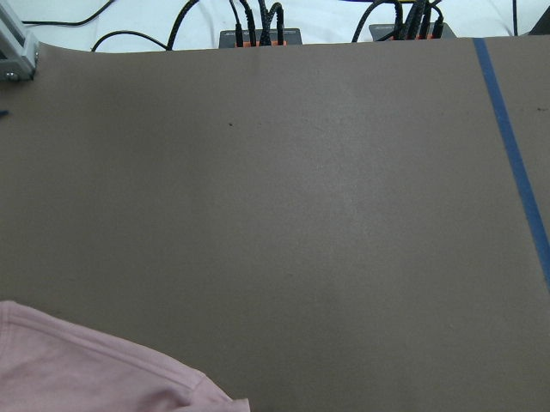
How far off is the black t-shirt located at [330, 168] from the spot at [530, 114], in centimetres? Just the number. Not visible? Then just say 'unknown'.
unknown
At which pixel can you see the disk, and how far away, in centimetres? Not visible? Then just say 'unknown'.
unknown
